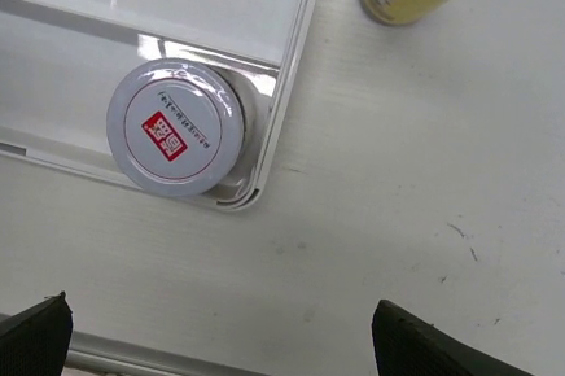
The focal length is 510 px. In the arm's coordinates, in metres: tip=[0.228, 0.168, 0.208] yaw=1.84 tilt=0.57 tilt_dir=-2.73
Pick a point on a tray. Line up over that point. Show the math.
Tray: pixel (26, 57)
Spot straight below the gripper: (255, 197)
Offset right in the picture ≈ -0.147 m
Offset up in the picture ≈ 0.079 m
Picture right, in the arm's axes = (cos(yaw), sin(yaw)) = (cos(1.84), sin(1.84)) = (-0.266, 0.964)
Picture up, in the arm's axes = (-sin(yaw), cos(yaw)) = (-0.964, -0.266)
Move = offset right * picture right + offset up * picture up = -0.147 * (-0.266, 0.964) + 0.079 * (-0.964, -0.266) = (-0.037, -0.163) m
Target = tip + move = (0.228, 0.168) + (-0.037, -0.163) = (0.191, 0.005) m
Length of the move = sqrt((-0.037)^2 + (-0.163)^2) = 0.167 m
Lined up already (within 0.02 m)? 0.167 >= 0.02, so no
